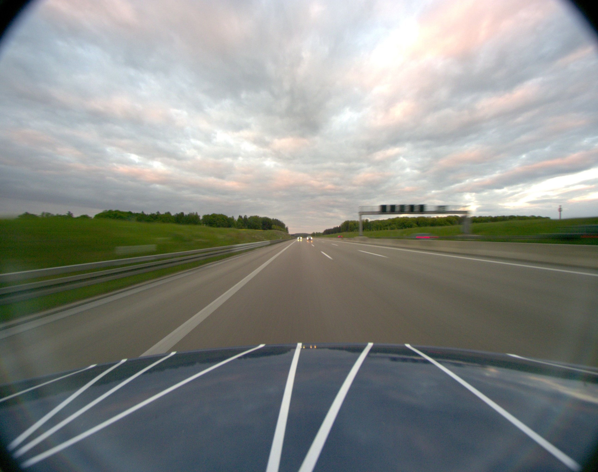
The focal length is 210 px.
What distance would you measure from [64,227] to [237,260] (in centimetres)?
902

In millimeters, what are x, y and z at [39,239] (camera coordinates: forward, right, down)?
(9254, -11502, 52)

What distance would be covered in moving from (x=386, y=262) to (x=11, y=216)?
19024mm

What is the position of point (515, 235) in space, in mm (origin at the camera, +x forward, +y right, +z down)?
(31618, 32408, -428)

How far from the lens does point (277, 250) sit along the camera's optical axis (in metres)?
24.1

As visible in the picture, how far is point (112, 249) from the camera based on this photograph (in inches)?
443

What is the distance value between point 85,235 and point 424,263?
1789 cm

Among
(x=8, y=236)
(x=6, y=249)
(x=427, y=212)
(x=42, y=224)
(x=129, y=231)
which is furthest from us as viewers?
(x=427, y=212)

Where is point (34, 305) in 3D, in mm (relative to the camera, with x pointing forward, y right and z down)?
(4222, -5337, 1355)

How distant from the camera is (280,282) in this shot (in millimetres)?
7610

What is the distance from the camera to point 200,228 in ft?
89.3

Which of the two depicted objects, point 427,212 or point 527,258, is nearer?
point 527,258

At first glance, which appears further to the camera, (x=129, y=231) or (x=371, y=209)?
(x=371, y=209)

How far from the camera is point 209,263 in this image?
13.0m

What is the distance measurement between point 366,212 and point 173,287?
37.4 meters

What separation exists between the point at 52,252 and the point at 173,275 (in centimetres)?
479

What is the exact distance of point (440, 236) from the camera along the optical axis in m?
27.9

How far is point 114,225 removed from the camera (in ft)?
46.3

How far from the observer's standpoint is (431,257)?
13.1 m

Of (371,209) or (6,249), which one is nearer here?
(6,249)

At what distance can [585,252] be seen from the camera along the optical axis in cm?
764

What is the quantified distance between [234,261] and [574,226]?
4069 cm

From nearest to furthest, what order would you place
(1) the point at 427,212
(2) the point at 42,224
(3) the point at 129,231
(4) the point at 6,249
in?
(4) the point at 6,249 → (2) the point at 42,224 → (3) the point at 129,231 → (1) the point at 427,212
